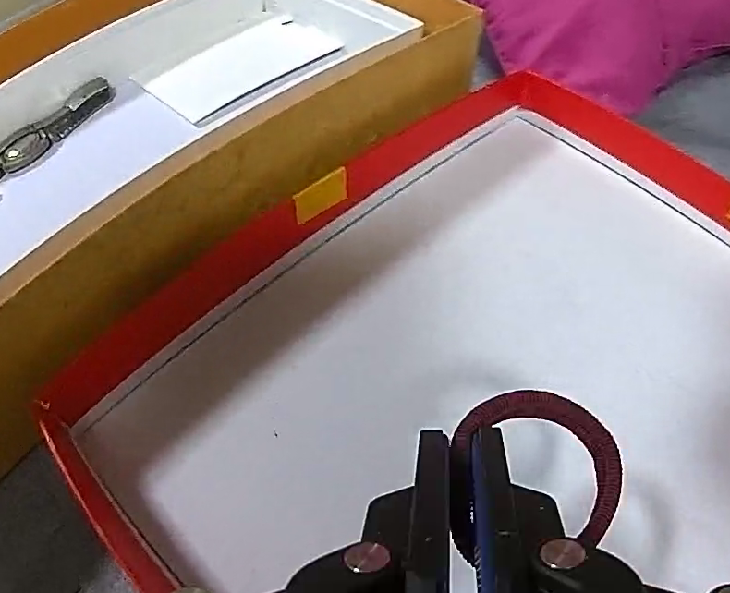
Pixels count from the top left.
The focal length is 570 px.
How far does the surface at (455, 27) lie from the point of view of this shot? ~226 millimeters
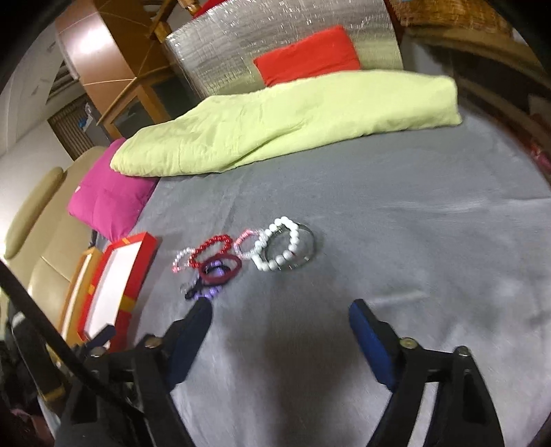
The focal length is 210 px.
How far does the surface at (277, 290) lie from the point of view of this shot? ~216 millimeters
